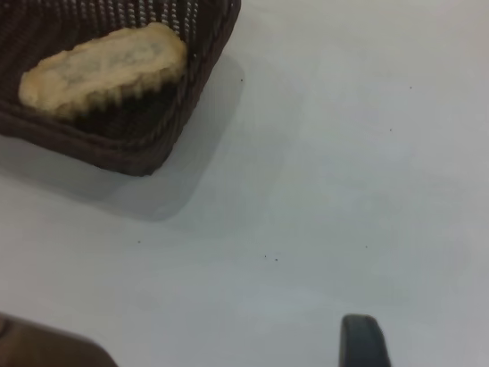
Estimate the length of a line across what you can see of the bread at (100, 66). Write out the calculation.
Actual size ≈ 6.0 cm
Edges: (90, 40), (115, 106)
Size in the image = √((115 - 90)² + (106 - 40)²) = 71 px
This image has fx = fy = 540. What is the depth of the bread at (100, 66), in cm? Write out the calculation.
Depth = focal length × actual size / size in the image = 540 × 6.0 / 71 = 45.6 cm
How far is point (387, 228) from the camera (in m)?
0.470
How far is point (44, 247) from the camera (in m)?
0.453
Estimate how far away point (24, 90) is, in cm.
44.7
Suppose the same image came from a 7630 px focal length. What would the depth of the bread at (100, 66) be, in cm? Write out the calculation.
Depth = focal length × actual size / size in the image = 7630 × 6.0 / 71 = 644.8 cm
